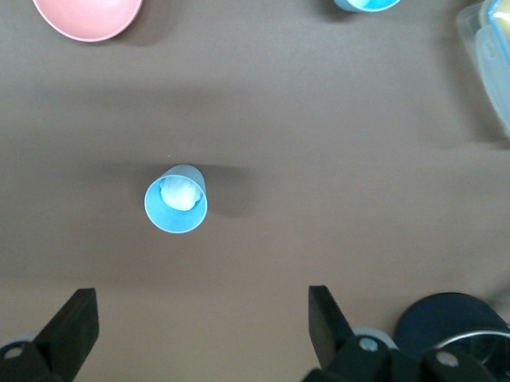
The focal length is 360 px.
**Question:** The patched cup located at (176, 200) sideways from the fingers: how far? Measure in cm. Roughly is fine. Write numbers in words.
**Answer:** left six centimetres

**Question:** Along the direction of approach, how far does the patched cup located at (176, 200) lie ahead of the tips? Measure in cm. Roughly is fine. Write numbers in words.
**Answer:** thirty-two centimetres

